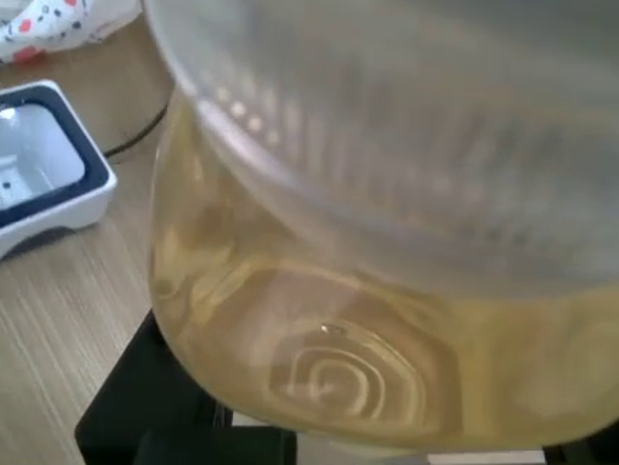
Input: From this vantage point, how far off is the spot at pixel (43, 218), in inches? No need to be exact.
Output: 13 inches
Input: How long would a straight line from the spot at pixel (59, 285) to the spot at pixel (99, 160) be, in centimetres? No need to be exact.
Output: 10 centimetres
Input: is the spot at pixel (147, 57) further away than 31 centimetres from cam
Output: Yes
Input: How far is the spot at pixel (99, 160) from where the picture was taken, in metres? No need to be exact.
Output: 0.35 metres
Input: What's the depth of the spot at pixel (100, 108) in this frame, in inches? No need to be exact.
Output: 17 inches
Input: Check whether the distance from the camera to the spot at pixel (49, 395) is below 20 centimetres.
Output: No
